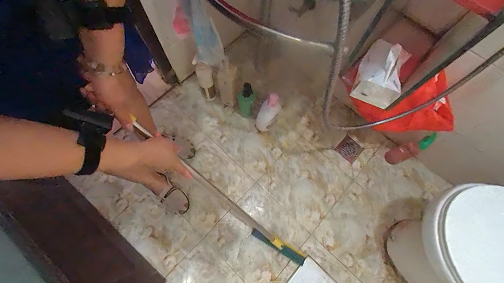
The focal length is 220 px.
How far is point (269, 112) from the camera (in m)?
0.886
